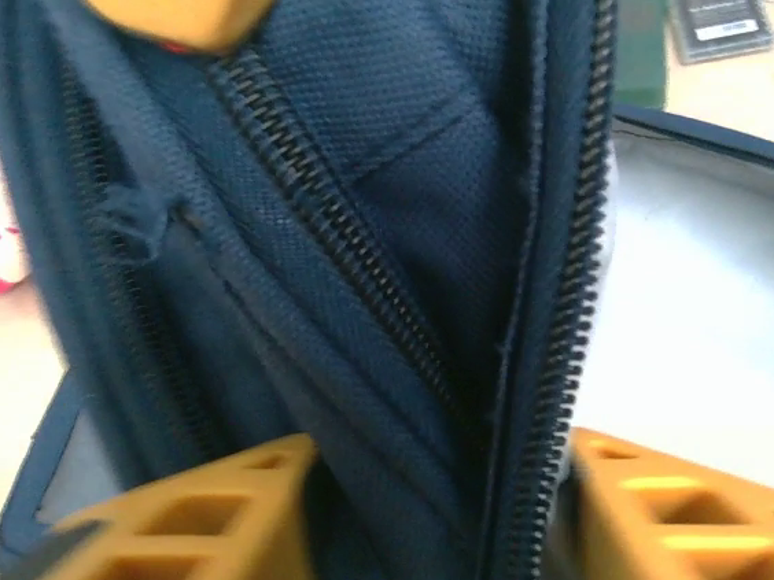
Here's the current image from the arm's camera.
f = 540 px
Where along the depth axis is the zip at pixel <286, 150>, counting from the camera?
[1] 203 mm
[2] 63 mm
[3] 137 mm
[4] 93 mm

2

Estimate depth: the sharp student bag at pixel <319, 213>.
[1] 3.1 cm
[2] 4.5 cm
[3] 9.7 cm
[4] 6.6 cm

4

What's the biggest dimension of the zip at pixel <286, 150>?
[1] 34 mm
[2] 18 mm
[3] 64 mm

3

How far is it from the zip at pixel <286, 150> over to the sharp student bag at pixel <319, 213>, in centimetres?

0.9 cm.

